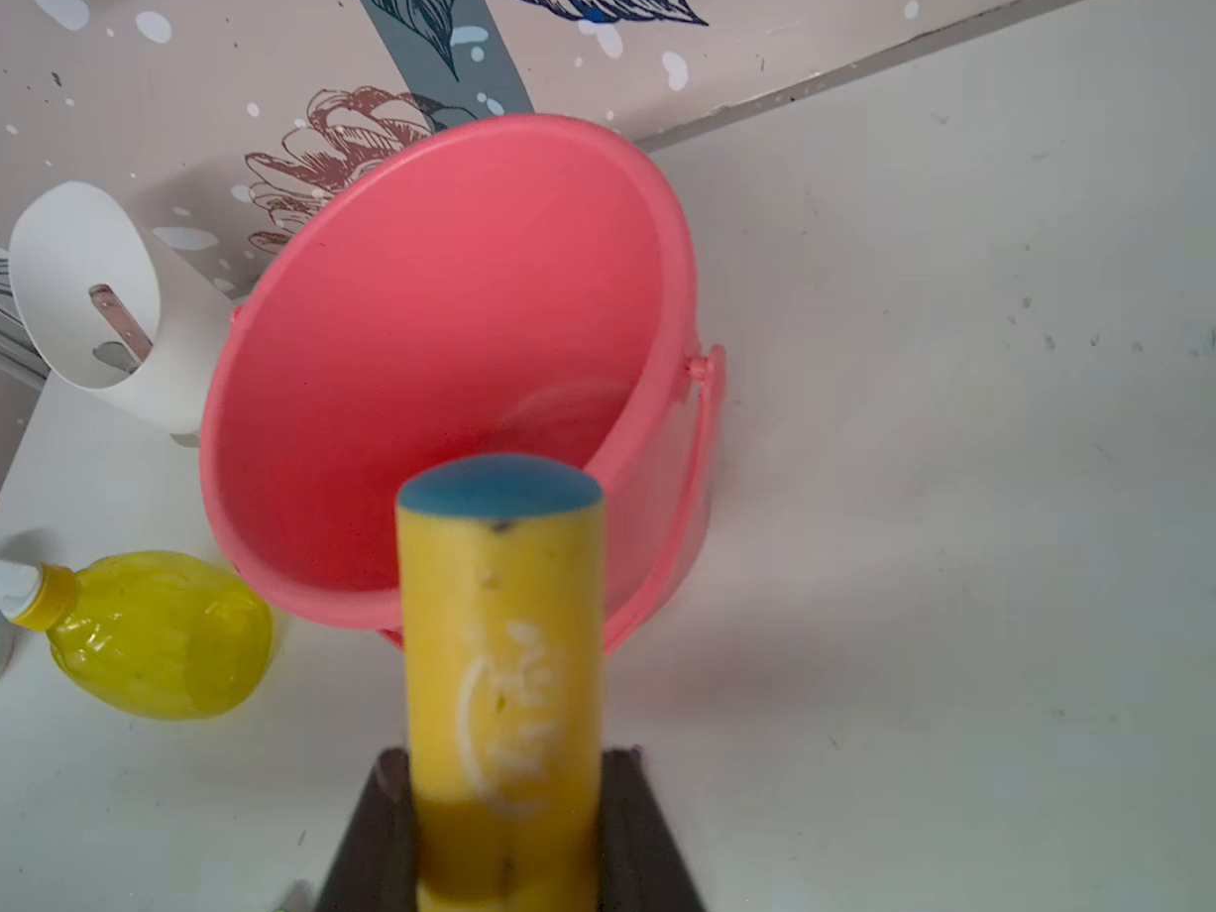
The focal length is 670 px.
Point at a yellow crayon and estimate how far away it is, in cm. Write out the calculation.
Pixel: (501, 518)
Endpoints: (410, 729), (600, 729)
Size in pixels = 600 - 410 = 190 px
Physical size ≈ 2.2 cm
Distance from the camera = focal length · physical size / size in pixels = 670 · 2.2 / 190 = 7.8 cm
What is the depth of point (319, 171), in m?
0.598
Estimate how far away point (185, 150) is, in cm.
58.2
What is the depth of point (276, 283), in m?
0.311
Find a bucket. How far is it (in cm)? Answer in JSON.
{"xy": [475, 316], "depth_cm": 36.7}
